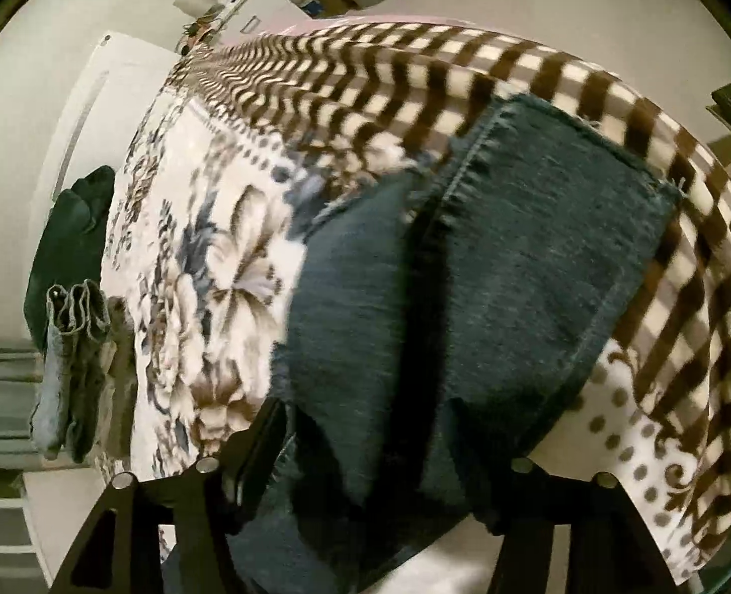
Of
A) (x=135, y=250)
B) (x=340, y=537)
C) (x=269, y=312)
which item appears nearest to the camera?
(x=340, y=537)

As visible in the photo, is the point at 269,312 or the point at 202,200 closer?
the point at 269,312

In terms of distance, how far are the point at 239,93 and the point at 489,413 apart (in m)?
0.371

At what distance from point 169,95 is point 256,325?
2.754ft

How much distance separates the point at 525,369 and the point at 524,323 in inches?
0.69

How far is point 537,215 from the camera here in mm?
106

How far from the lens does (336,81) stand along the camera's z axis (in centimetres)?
19.3

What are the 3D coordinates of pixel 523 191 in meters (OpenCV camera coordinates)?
(0.063, -0.044, 0.109)

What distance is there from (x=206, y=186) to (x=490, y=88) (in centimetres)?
26.5

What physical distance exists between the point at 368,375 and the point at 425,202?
0.266 ft

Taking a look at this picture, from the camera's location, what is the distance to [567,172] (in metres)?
0.098

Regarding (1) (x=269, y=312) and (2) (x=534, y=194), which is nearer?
(2) (x=534, y=194)

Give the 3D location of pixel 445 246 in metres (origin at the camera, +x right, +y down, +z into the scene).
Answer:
(0.034, -0.022, 0.130)

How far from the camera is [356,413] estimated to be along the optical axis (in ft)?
0.421

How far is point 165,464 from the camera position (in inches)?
11.41

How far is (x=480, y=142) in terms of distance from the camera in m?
0.123

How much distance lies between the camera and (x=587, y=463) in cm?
9.7

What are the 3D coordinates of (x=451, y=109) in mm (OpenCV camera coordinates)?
(45, -101, 140)

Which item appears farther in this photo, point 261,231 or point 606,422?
point 261,231

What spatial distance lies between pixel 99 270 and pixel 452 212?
1.225m

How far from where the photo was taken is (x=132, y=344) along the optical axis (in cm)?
41.0

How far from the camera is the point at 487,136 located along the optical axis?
120 millimetres

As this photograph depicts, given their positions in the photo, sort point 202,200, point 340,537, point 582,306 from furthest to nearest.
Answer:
point 202,200, point 340,537, point 582,306
